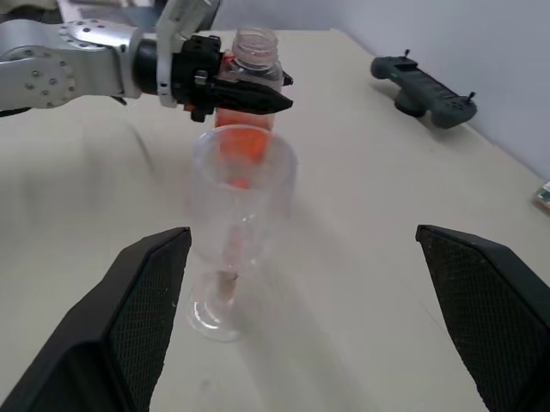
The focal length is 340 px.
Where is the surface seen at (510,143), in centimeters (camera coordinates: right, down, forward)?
(42.2, -11.3, 59.0)

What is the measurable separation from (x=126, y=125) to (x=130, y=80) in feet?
0.516

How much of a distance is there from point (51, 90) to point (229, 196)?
0.217m

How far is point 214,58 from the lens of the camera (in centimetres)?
30.0

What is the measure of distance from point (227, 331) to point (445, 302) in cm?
22.7

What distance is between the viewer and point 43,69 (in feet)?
0.892

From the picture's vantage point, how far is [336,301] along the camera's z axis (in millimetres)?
324

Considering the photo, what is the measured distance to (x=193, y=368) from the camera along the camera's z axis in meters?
0.259

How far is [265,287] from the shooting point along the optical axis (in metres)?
0.321

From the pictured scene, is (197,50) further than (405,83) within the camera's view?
No

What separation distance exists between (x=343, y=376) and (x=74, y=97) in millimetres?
338

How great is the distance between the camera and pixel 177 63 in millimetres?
296

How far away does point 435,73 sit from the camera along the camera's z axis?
680mm

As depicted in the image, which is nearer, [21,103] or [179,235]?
[179,235]

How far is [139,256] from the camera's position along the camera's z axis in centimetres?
7.5

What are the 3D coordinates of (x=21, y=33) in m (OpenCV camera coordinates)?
(-0.201, -0.141, 0.268)

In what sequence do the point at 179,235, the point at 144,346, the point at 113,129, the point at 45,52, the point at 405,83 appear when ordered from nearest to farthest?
the point at 144,346 → the point at 179,235 → the point at 45,52 → the point at 113,129 → the point at 405,83

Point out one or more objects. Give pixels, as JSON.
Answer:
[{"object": "glass", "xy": [236, 197]}]
